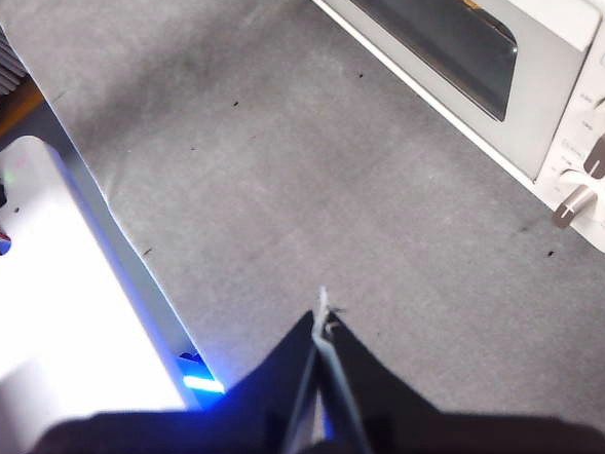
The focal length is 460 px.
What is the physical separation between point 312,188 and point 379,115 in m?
0.08

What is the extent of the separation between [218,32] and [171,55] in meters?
0.05

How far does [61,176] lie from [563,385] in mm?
476

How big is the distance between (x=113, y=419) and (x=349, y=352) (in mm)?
56

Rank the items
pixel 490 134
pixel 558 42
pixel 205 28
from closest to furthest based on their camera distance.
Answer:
pixel 558 42, pixel 490 134, pixel 205 28

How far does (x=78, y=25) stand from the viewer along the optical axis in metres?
0.53

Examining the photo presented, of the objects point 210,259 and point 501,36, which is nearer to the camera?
point 501,36

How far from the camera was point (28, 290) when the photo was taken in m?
0.44

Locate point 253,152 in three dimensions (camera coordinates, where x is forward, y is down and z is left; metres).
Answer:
(0.417, -0.067, 0.044)

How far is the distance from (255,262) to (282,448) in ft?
1.03

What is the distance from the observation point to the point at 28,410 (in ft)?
1.33

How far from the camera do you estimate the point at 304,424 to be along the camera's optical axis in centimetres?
9.9

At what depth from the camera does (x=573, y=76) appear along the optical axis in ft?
0.65

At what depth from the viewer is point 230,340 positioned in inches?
14.57

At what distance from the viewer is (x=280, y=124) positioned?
417 mm

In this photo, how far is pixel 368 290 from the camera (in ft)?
1.15

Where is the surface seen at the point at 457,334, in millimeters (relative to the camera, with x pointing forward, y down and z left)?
(324, 76, -110)

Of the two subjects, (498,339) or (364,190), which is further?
(364,190)

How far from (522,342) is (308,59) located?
0.30 m

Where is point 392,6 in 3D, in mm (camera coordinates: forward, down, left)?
(302, -143, -59)

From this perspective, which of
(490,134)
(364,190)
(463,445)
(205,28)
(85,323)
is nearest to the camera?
(463,445)

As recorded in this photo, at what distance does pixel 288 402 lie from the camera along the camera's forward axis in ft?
0.27
